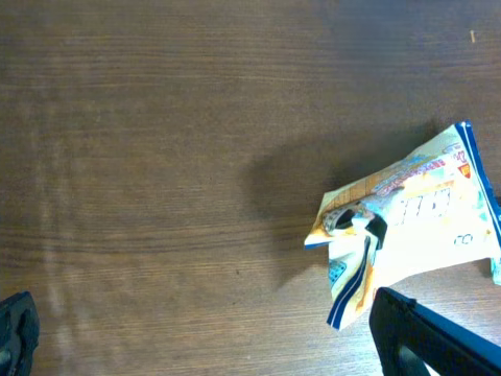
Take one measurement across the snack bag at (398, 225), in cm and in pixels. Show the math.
Physical size ≈ 16.7 cm
Endpoints: (329, 255), (489, 187)
Size in pixels = sqrt((489 - 329)^2 + (255 - 187)^2) = 174 px
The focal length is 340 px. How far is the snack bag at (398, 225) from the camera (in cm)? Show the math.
Depth = focal length * physical size / size in pixels = 340 * 16.7 / 174 = 32.6 cm
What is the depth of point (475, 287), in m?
0.34
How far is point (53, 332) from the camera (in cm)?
30.3
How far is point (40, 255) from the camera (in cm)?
30.9
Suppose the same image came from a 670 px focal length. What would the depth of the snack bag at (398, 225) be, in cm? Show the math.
Depth = focal length * physical size / size in pixels = 670 * 16.7 / 174 = 64.3 cm
